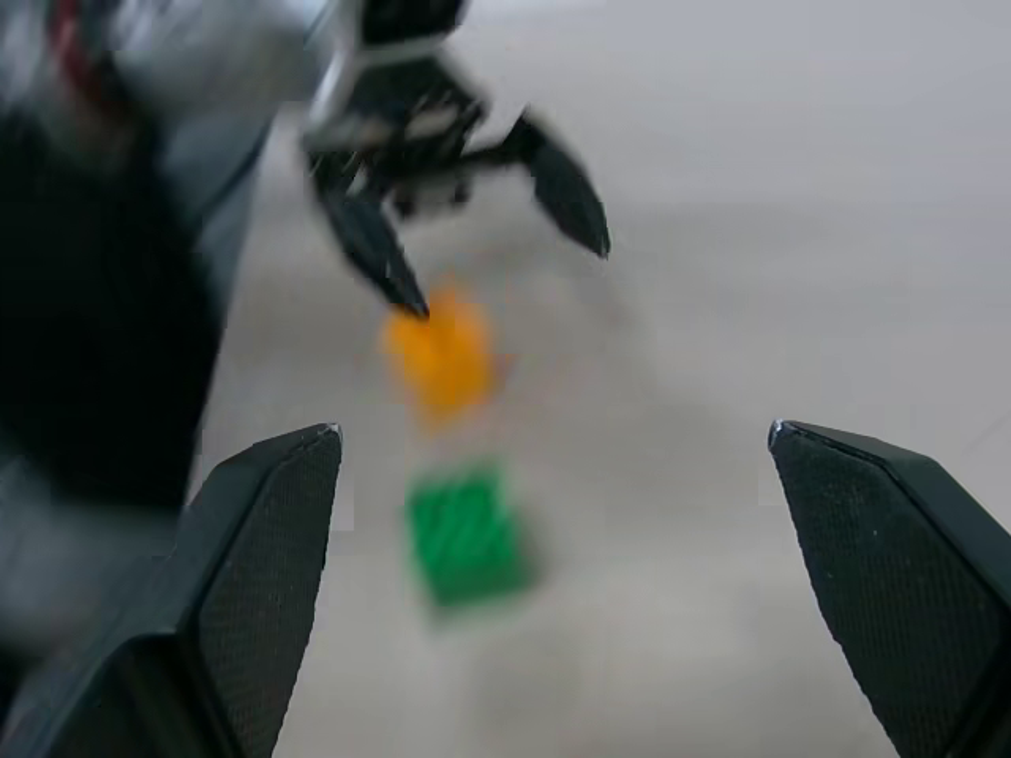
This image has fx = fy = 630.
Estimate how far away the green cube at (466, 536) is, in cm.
18.4
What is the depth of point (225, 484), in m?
0.074
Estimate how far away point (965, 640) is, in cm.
6.2
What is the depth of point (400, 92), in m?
0.242
